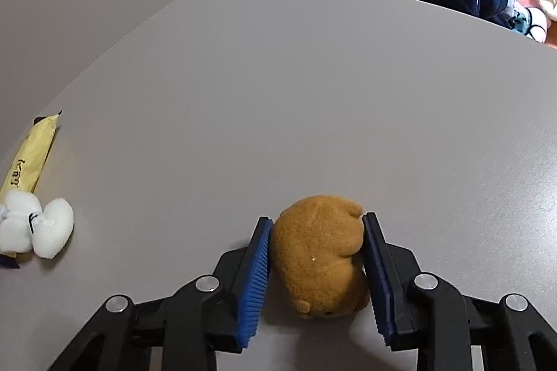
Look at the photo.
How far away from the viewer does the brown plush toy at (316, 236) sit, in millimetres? It's about 100 millimetres away.
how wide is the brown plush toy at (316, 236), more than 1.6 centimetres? yes
